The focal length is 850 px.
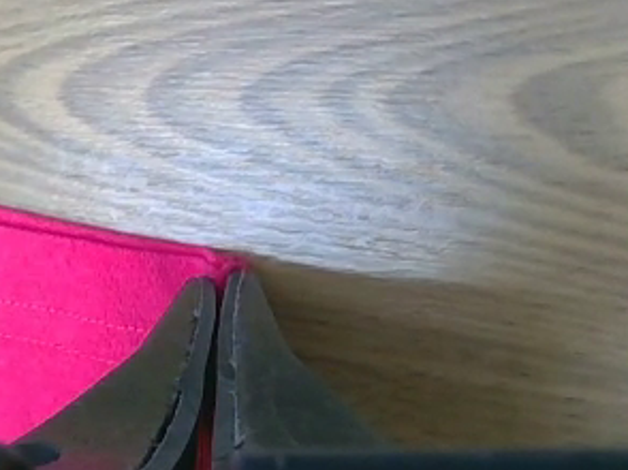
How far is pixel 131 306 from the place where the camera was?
16.0cm

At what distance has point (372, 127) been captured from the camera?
14.1cm

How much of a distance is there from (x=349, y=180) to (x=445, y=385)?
0.037m

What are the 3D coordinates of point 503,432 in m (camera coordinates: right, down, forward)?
(0.030, 0.031, 0.139)

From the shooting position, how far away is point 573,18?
12.9 cm

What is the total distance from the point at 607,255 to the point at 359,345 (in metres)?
0.043

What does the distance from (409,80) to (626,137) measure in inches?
1.35

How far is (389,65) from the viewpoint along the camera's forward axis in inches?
5.49

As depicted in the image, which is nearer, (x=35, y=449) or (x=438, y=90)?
(x=35, y=449)

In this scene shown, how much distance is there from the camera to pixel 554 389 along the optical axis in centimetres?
13.6

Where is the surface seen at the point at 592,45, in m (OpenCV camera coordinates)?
(0.042, -0.029, 0.128)

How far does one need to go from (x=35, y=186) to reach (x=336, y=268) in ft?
0.214

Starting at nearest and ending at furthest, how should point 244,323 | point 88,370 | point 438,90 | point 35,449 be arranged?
point 35,449 → point 244,323 → point 438,90 → point 88,370

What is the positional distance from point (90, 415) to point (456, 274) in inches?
2.81

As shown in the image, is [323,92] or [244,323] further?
[323,92]

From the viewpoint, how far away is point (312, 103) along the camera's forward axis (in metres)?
0.145

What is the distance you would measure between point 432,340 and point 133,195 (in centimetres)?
6.2

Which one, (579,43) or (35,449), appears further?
(579,43)

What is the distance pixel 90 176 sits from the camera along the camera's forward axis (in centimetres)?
16.2

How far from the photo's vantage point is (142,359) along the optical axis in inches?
4.03

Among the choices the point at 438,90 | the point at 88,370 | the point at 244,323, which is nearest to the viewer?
the point at 244,323

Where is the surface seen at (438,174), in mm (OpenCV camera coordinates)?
(20, -10, 138)

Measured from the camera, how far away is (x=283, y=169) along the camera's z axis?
148mm
